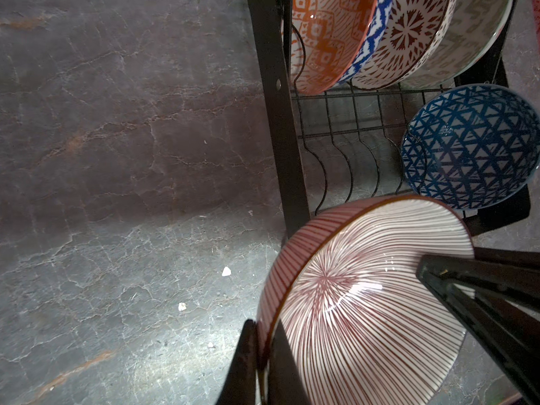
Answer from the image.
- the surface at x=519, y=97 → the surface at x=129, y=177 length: 34.3 cm.
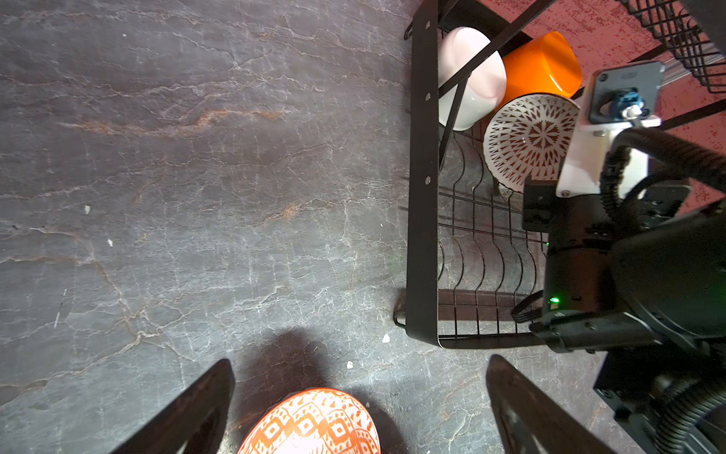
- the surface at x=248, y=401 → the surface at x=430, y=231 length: 22.1 cm.
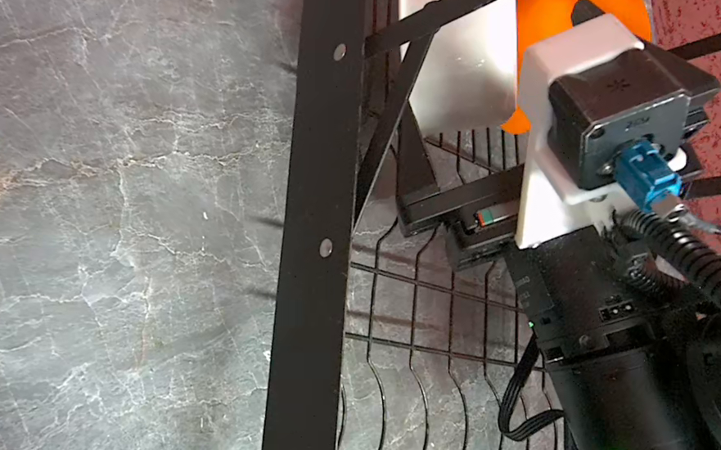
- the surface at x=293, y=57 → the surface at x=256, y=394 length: 19.0 cm.
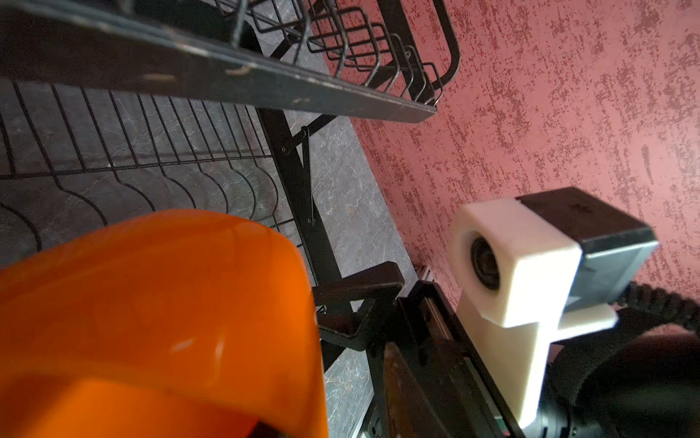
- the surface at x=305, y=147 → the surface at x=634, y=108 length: 53.0 cm.
